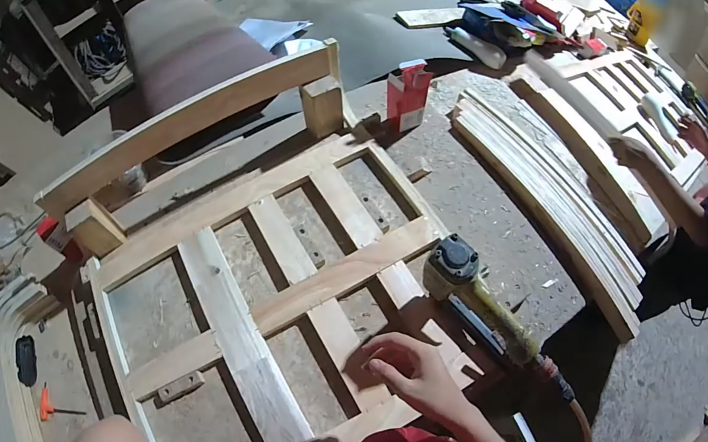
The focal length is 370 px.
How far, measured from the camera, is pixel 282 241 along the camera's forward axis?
624 millimetres

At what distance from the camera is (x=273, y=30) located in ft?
3.23

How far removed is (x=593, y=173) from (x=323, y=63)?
700 millimetres

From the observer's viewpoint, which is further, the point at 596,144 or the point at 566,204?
the point at 596,144

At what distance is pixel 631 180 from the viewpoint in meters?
0.78

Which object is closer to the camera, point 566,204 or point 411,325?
point 411,325

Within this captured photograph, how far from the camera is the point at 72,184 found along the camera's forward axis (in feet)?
1.76

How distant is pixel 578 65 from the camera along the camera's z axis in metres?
1.04

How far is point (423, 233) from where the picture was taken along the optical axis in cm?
64.3

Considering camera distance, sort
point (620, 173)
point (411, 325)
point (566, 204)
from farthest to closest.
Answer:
point (620, 173), point (566, 204), point (411, 325)

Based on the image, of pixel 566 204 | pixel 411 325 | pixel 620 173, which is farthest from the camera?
pixel 620 173

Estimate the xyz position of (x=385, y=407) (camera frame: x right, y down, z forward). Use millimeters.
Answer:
(54, 270, 495)

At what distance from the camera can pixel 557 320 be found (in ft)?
2.00

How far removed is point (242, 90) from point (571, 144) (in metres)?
0.82

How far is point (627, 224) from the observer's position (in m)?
0.74

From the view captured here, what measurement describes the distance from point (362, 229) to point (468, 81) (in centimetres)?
61.3

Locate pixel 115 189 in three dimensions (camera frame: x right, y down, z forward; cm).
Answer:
(-55.2, -9.4, 74.3)

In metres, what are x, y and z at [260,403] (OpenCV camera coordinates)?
(-0.136, 0.271, 0.492)

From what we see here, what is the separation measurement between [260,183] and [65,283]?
528mm

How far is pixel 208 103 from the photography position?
61.9 cm

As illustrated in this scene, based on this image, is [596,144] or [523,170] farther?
[596,144]

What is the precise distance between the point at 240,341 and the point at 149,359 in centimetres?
17.8

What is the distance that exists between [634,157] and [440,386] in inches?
30.41
